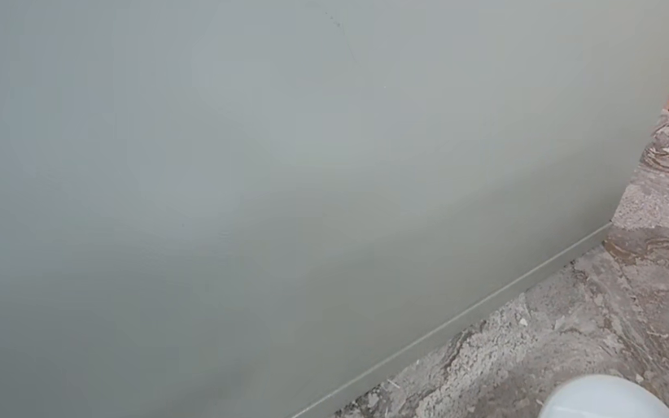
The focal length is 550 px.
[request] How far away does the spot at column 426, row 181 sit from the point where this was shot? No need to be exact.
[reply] In this image, the depth of the spot at column 426, row 181 is roughly 25cm.
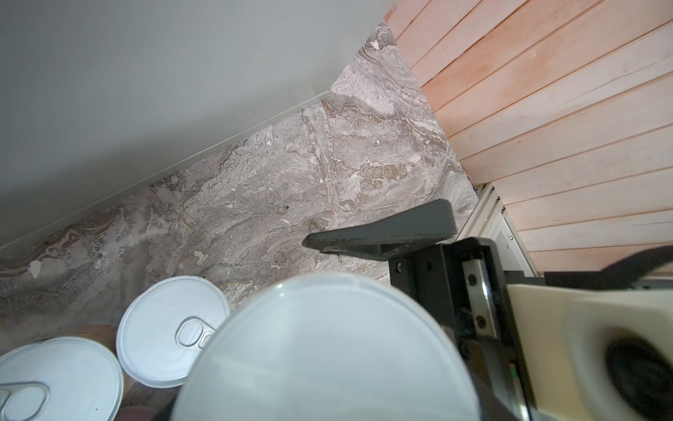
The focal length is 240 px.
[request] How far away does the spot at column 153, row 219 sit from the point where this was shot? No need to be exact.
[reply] In this image, the depth of the spot at column 153, row 219 is roughly 24cm.
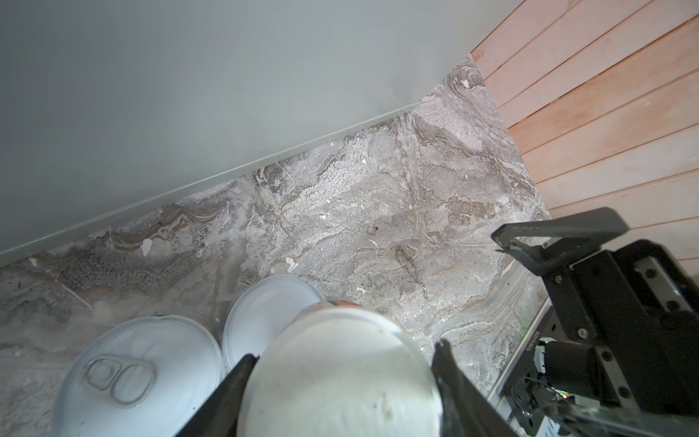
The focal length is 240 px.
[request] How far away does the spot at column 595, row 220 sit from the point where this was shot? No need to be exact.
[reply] In this image, the depth of the spot at column 595, row 220 is roughly 17cm.
